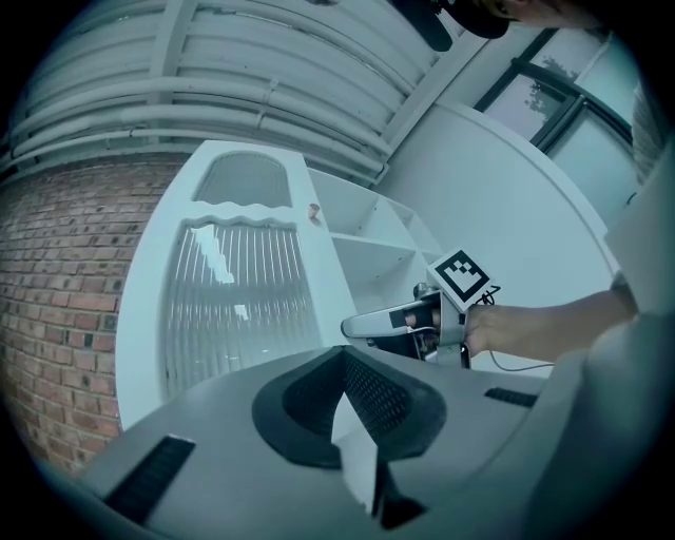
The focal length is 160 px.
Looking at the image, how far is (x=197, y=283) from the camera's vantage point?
160 millimetres

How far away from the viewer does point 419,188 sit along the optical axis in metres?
1.101

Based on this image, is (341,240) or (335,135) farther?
(335,135)

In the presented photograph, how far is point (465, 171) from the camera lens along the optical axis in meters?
0.801

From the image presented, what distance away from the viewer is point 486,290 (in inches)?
5.58

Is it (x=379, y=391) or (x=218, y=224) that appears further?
(x=218, y=224)

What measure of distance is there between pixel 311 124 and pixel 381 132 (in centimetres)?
75.7

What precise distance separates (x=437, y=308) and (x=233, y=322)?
240mm

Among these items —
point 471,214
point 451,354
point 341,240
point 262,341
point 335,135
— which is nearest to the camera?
point 451,354

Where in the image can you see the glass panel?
(243, 307)

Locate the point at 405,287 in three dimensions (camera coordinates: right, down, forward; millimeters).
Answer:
(248, 73, 574)

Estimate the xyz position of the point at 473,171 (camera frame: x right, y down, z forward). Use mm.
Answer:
(868, -632, 762)

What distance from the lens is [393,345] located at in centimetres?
18.0

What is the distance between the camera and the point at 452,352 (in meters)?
0.141

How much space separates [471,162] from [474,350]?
4.042ft

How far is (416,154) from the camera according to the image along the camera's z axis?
1096 millimetres

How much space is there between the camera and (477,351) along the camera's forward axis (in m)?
0.142
